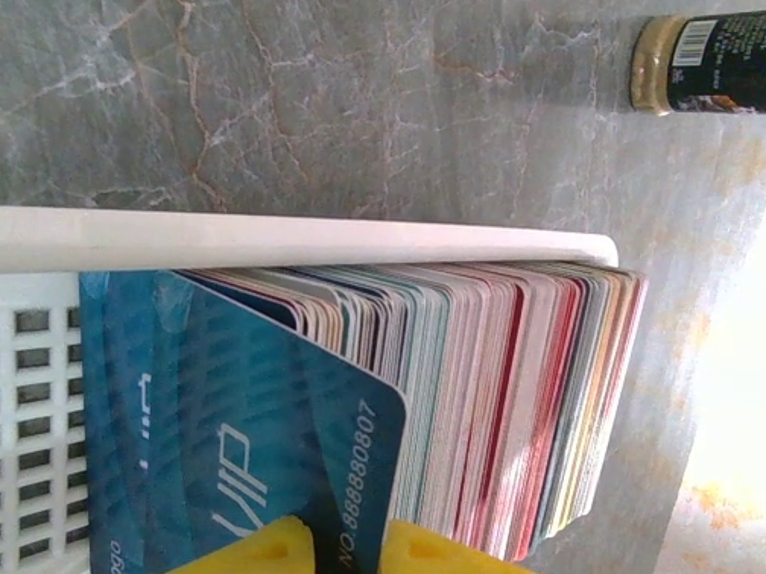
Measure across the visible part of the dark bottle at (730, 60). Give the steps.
Actual size ≈ 3.5 cm
Edge pixels: (730, 14), (730, 111)
Size in the image = 111 - 14 = 97 px
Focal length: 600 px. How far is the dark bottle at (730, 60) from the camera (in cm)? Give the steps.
Distance from the camera = focal length × actual size / size in the image = 600 × 3.5 / 97 = 21.6 cm
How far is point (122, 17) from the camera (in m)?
0.11
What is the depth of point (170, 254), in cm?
8.6
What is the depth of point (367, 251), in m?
0.11
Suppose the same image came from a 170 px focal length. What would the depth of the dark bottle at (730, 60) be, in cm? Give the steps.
Distance from the camera = focal length × actual size / size in the image = 170 × 3.5 / 97 = 6.1 cm
